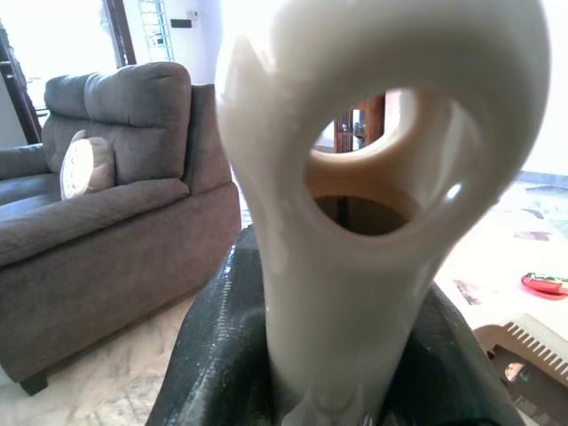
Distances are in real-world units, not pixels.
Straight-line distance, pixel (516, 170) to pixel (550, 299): 141.1 cm.
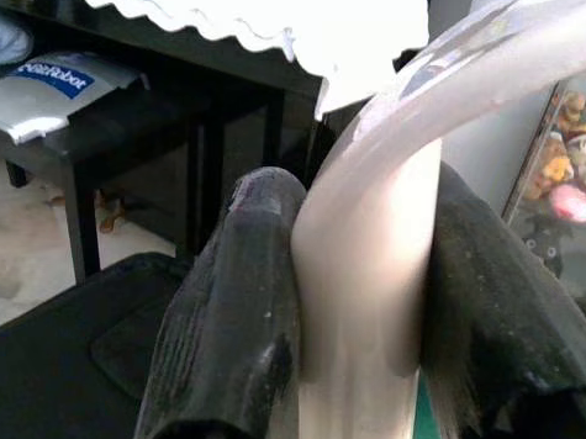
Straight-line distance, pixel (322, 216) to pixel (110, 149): 76.5 cm.
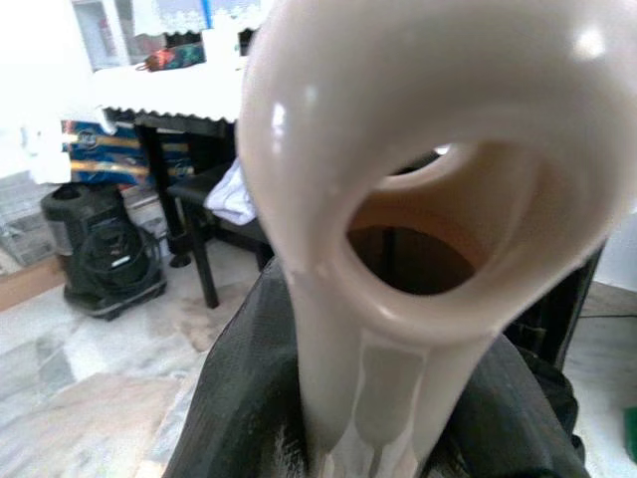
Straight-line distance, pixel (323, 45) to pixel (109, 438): 111.7 cm.
